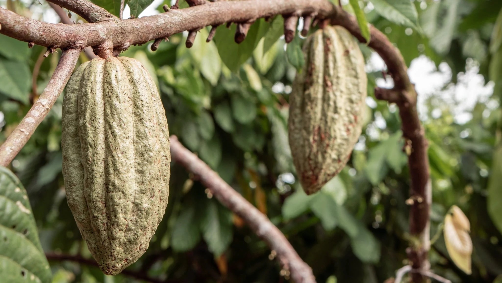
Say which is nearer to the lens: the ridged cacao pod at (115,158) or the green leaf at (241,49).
the ridged cacao pod

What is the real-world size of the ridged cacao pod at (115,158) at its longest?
about 0.165 m

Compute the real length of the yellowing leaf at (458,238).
about 0.086 m

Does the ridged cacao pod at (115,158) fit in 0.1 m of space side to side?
yes

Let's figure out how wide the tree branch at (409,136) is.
about 0.022 m

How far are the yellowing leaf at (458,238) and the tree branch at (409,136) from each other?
about 0.153 m

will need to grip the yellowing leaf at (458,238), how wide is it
about 0.032 m

